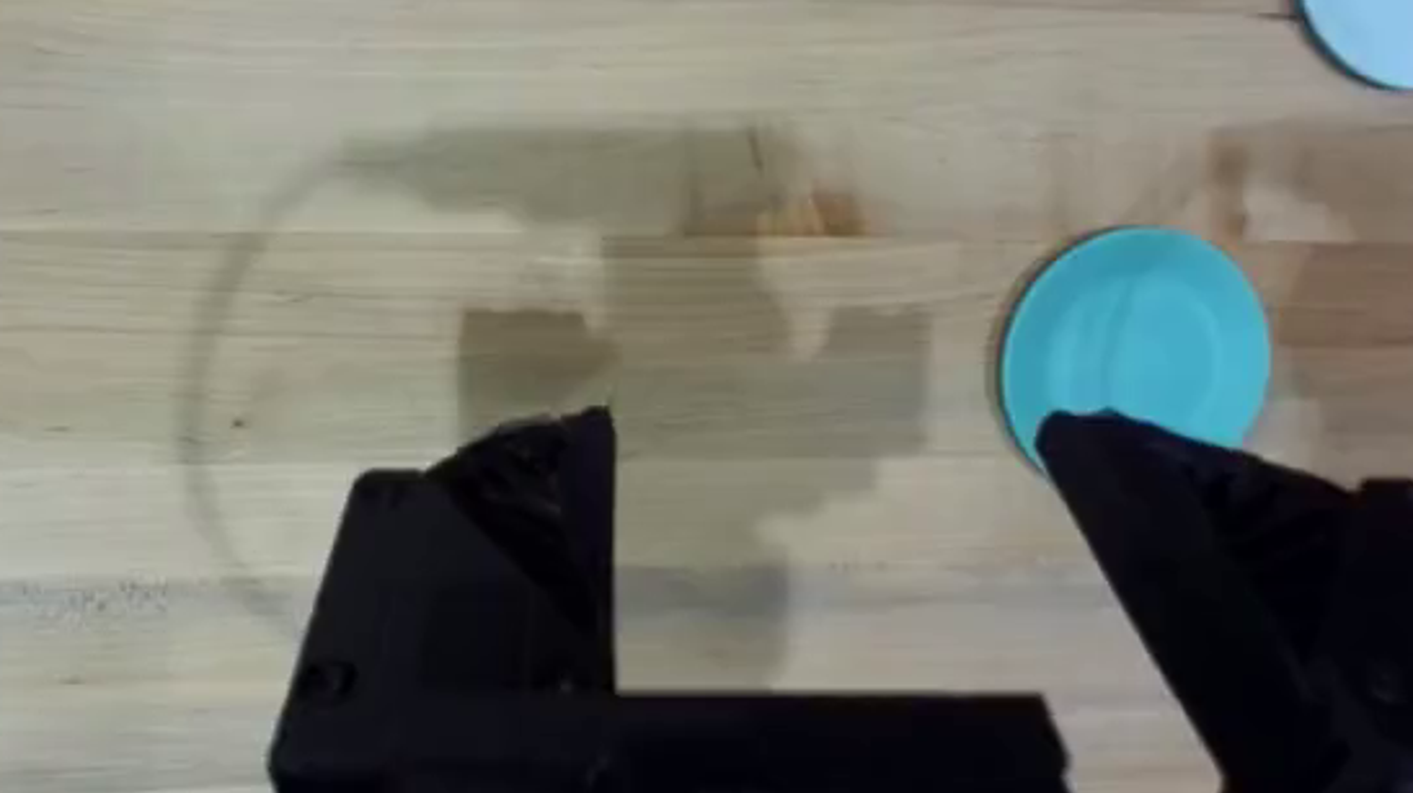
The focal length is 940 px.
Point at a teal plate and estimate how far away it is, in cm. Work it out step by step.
Pixel: (1135, 342)
Edges: (995, 360), (1267, 324)
Size in pixels = sqrt((1267 - 995)^2 + (360 - 324)^2) = 274 px
Physical size ≈ 11.6 cm
Depth = focal length * physical size / size in pixels = 940 * 11.6 / 274 = 39.8 cm
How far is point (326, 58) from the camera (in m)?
0.360
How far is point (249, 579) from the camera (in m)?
0.383
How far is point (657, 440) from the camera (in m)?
0.388
